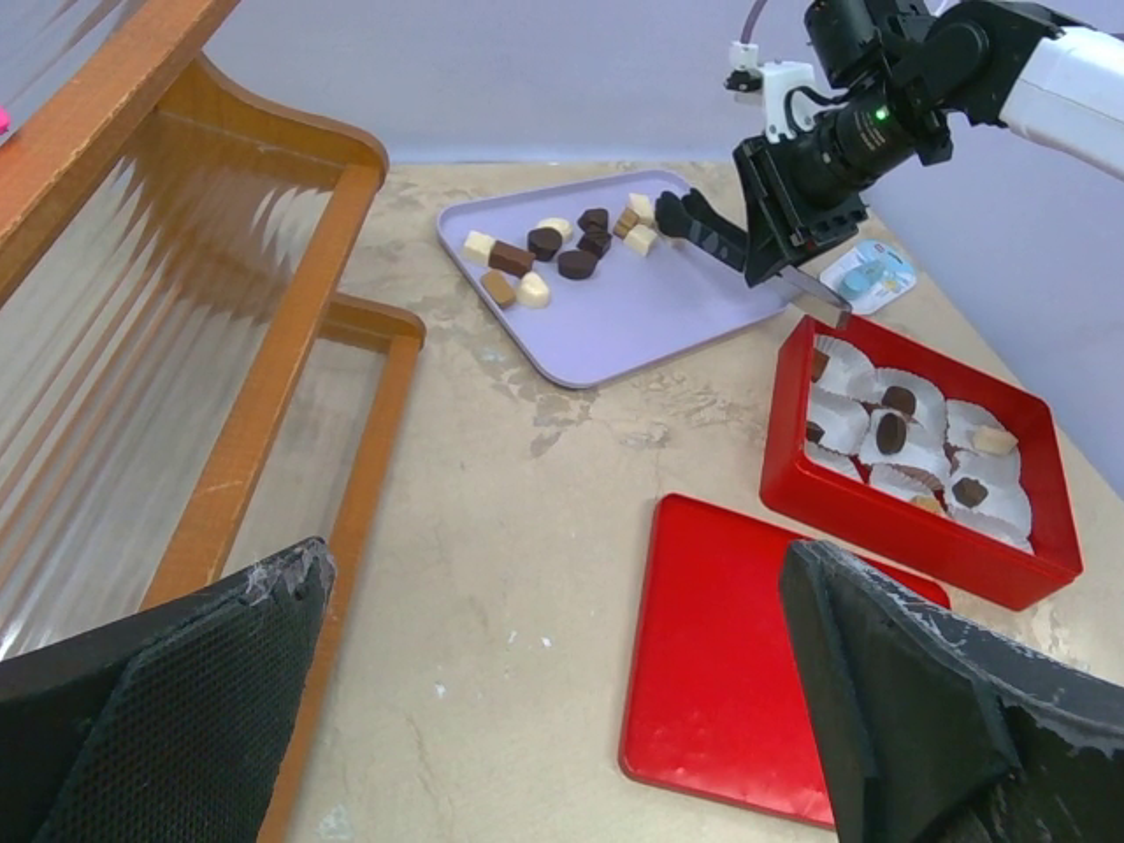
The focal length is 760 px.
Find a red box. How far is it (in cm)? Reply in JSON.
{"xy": [893, 527], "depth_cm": 56.9}
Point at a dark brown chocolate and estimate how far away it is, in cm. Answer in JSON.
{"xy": [576, 262], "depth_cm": 67.4}
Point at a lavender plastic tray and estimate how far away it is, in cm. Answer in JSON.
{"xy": [659, 302], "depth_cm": 69.6}
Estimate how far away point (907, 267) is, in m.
0.879
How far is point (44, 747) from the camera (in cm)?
7.0
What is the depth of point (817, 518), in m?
0.583
